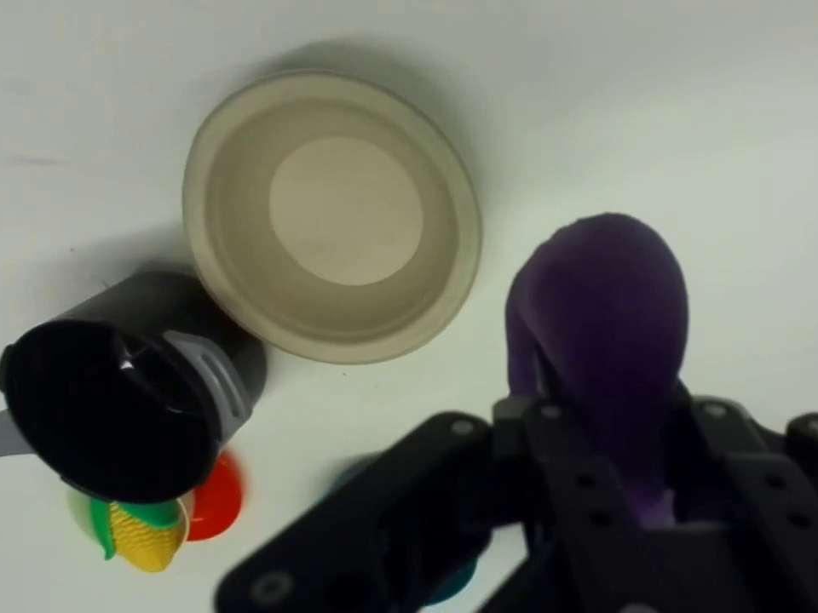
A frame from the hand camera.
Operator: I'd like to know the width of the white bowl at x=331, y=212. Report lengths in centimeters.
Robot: Around 15 centimeters across.
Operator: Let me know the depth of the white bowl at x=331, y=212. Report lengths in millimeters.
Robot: That's 355 millimeters.
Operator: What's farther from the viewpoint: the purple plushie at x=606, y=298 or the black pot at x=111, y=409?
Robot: The black pot lies farther out.
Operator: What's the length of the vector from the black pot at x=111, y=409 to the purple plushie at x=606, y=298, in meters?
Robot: Looks like 0.33 meters.
